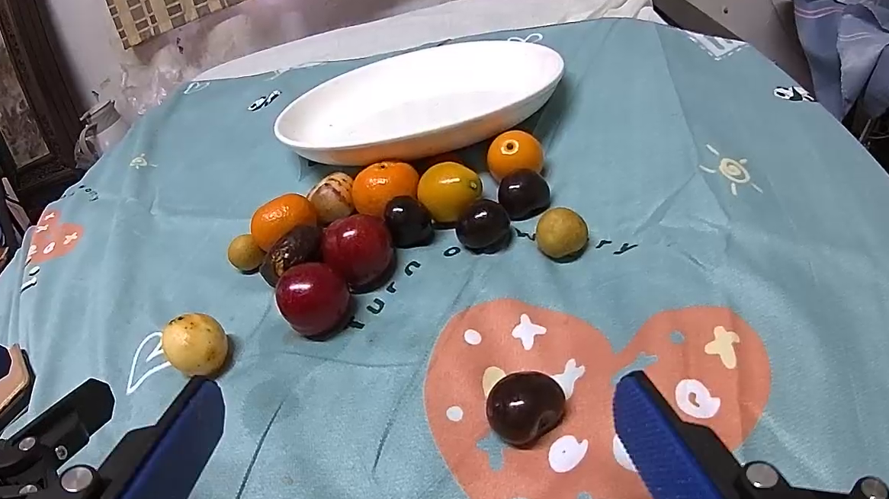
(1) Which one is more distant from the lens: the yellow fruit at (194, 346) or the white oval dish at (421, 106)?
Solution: white oval dish
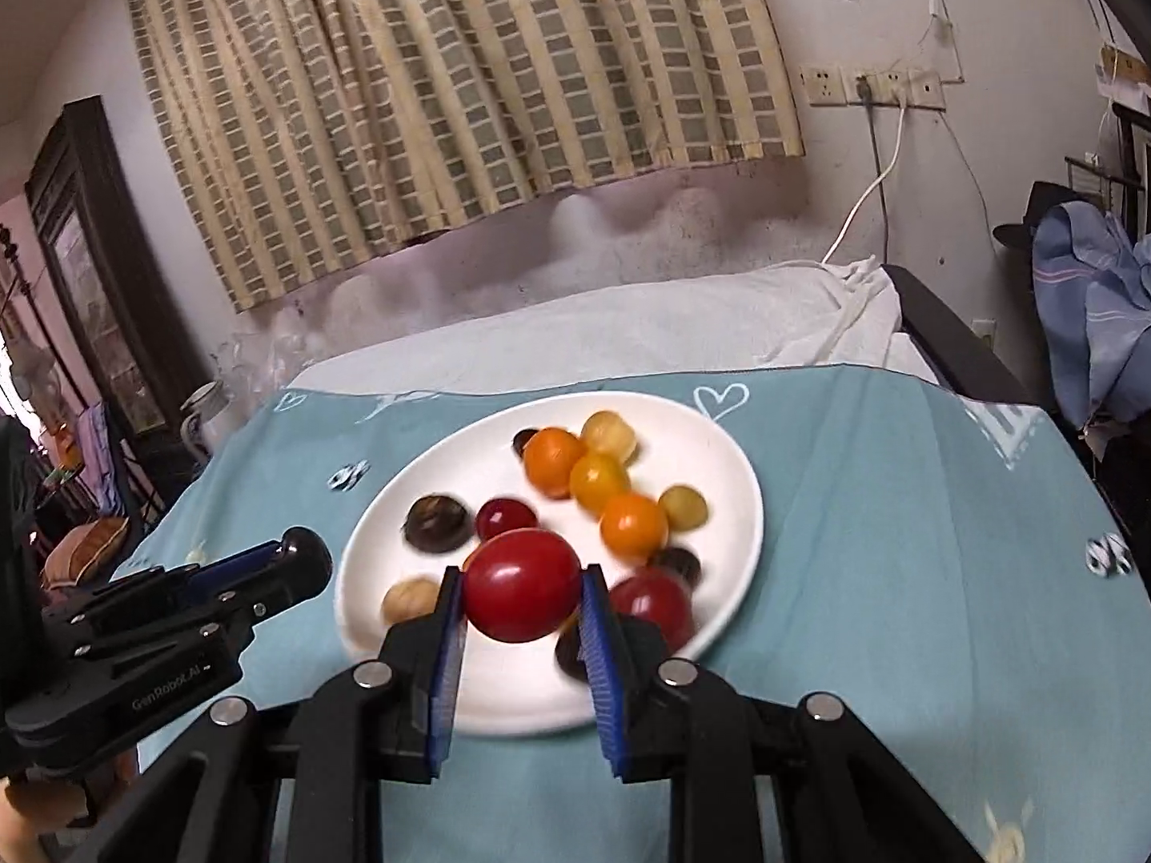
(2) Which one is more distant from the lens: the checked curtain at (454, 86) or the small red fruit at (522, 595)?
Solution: checked curtain
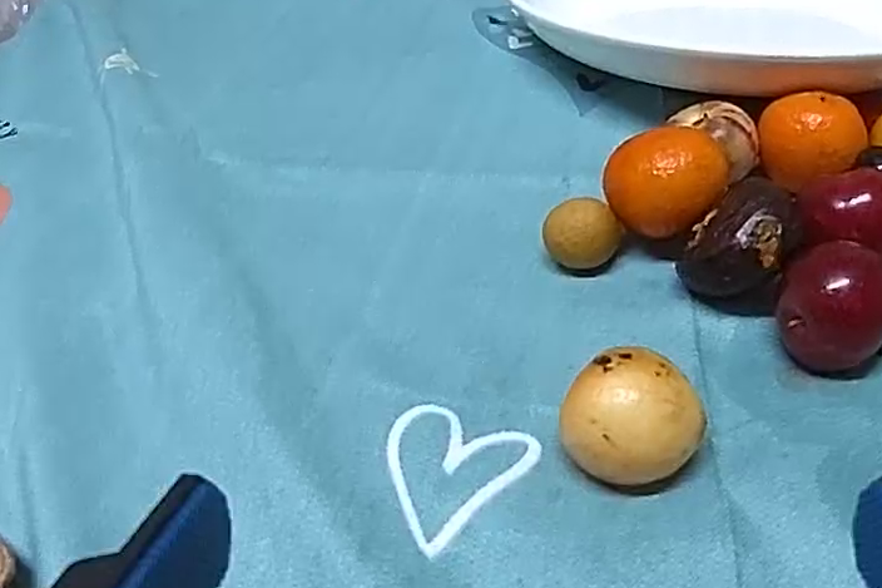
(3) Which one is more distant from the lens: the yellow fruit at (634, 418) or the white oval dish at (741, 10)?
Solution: white oval dish
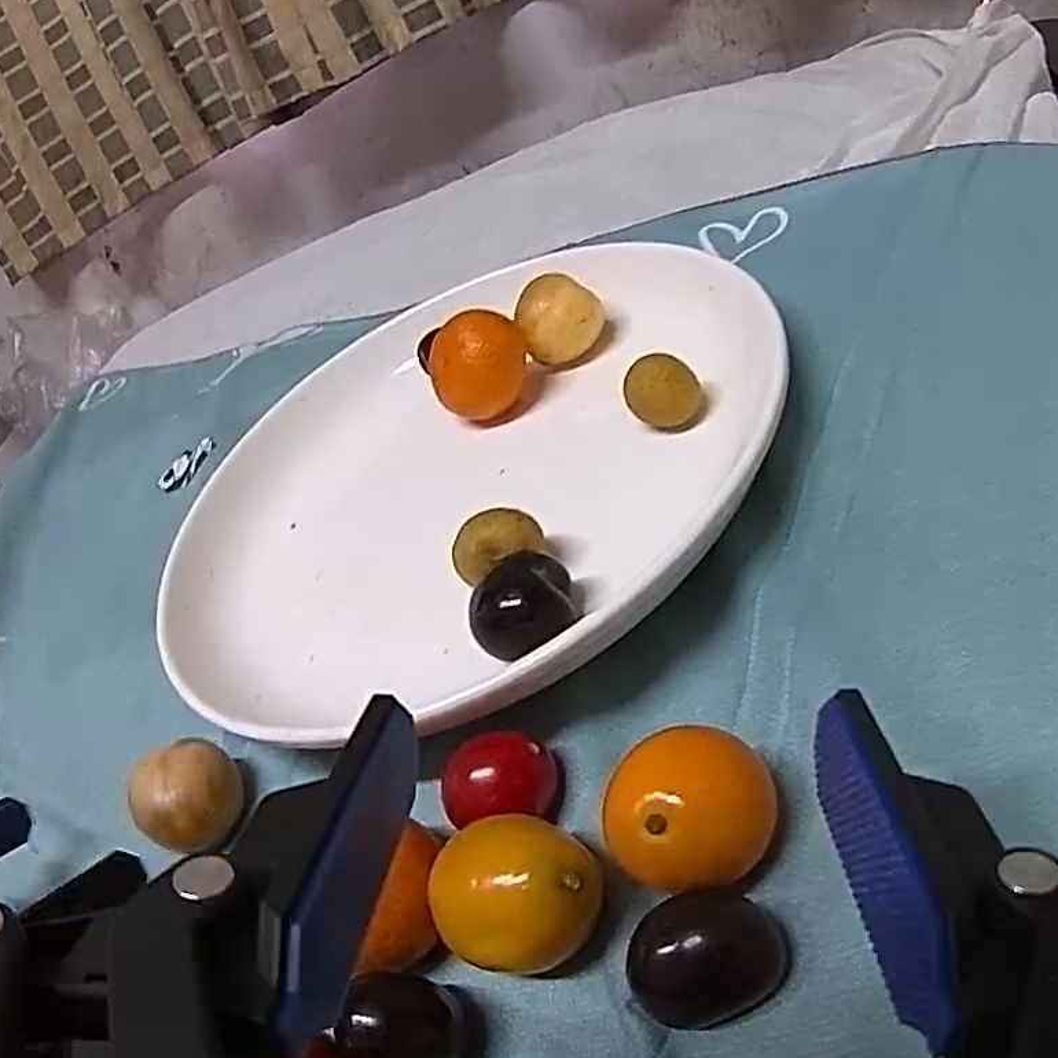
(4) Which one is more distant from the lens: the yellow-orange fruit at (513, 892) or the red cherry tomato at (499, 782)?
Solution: red cherry tomato
